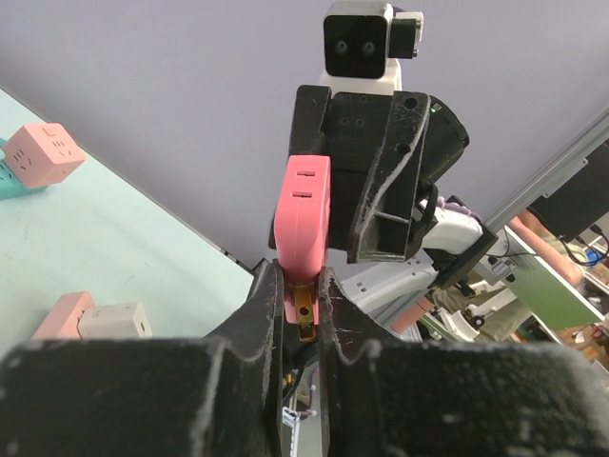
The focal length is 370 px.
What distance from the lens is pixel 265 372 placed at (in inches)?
2.73

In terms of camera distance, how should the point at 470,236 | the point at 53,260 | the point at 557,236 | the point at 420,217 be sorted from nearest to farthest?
1. the point at 420,217
2. the point at 53,260
3. the point at 470,236
4. the point at 557,236

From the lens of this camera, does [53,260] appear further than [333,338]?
Yes

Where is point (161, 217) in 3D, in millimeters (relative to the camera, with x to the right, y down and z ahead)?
(-270, -26, 682)

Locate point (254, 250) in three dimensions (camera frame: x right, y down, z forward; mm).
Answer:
(-118, 43, 827)

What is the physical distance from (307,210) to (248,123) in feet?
2.079

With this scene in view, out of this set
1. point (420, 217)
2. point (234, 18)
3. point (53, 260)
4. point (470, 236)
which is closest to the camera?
point (420, 217)

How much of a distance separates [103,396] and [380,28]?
0.825 feet

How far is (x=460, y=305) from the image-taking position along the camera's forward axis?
1.415 m

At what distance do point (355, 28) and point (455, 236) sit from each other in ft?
1.129

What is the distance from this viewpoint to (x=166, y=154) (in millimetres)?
746

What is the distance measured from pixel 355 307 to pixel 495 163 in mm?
751

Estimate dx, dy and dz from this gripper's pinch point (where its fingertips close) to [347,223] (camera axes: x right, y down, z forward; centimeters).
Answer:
(2.7, -2.3, 8.7)

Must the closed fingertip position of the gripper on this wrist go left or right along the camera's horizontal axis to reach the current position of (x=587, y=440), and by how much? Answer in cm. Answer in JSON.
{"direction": "right", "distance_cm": 2.4}

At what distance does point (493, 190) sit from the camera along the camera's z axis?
2.500ft

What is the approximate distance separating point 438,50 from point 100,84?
0.627m

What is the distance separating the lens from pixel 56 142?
1.570ft

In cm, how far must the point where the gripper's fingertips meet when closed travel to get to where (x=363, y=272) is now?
40.7

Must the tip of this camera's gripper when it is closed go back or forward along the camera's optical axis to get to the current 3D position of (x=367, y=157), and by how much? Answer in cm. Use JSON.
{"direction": "forward", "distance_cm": 8.6}

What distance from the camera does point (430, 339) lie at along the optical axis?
1276mm

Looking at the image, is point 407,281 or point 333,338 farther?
point 407,281

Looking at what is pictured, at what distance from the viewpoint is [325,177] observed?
0.471 ft

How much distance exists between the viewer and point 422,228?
0.370 metres

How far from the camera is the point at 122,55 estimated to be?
26.61 inches

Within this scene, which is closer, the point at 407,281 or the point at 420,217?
the point at 420,217

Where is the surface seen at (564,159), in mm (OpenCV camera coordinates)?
(501, -140, 717)

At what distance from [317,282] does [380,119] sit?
0.138 metres
